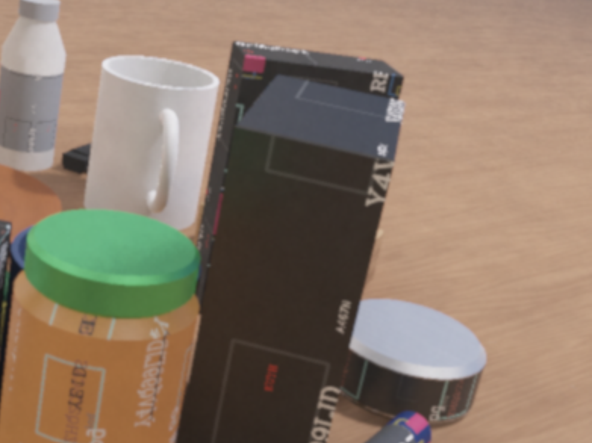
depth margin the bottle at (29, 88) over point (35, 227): 42.8 centimetres
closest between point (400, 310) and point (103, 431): point (103, 431)
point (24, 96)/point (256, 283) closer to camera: point (256, 283)
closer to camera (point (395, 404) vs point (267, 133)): point (267, 133)
